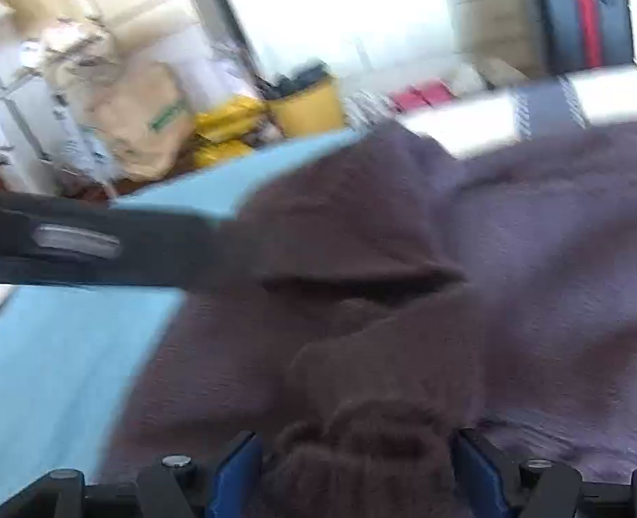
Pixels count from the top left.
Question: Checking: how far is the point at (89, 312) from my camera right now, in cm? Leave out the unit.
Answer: 54.9

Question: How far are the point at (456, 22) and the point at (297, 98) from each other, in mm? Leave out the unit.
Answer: 713

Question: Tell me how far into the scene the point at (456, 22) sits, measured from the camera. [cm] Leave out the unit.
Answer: 175.0

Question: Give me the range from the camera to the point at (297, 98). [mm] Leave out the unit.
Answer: 1561

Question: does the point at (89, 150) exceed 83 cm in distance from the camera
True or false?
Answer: true

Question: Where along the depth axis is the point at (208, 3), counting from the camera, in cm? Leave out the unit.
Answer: 182.8

